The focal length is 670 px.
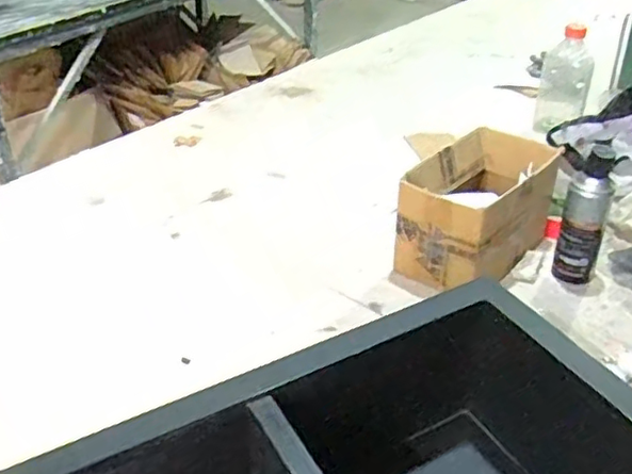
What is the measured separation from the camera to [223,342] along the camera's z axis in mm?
865

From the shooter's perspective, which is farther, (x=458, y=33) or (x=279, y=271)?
(x=458, y=33)

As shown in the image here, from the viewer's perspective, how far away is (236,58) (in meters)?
2.821

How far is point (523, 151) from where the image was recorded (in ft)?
3.198

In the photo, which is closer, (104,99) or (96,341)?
(96,341)

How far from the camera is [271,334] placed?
34.32 inches

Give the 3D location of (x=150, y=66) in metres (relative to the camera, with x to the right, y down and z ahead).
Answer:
(-0.618, -0.640, 2.555)

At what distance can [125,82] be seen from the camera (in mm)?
2451

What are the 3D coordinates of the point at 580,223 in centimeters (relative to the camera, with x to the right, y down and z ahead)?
(35.7, -1.9, 89.3)

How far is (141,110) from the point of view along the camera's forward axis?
249.0 centimetres

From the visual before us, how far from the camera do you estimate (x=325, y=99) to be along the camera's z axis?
1443 millimetres

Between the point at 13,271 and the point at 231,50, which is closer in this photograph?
the point at 13,271

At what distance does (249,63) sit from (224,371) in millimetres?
2160

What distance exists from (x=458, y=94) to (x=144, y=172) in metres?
0.693

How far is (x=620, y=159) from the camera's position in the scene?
42.07 inches

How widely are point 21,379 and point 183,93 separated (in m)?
1.959

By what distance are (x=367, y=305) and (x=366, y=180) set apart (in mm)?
363

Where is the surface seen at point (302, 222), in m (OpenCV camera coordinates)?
(-0.022, -0.024, 1.102)

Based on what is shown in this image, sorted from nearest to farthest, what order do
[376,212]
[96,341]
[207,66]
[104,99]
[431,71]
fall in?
[96,341] < [376,212] < [431,71] < [104,99] < [207,66]

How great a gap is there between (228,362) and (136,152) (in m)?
0.570

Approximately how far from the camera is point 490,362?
26.13 inches

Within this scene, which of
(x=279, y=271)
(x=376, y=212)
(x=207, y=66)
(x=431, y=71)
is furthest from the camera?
(x=207, y=66)

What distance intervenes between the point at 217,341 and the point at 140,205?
34.9 cm
